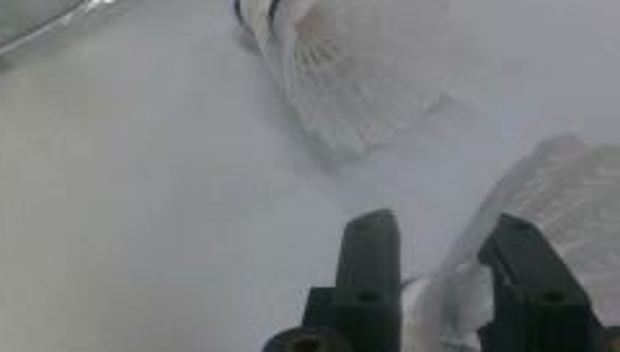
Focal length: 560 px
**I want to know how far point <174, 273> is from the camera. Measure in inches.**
7 inches

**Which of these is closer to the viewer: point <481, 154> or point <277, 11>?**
Point <481, 154>

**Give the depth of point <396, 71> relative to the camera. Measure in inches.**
9 inches

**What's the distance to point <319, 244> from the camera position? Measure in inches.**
7 inches

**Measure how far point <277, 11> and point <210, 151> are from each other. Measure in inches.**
2 inches

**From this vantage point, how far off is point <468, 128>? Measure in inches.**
8 inches

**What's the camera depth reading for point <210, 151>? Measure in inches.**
9 inches

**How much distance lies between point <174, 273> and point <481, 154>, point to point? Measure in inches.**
4 inches

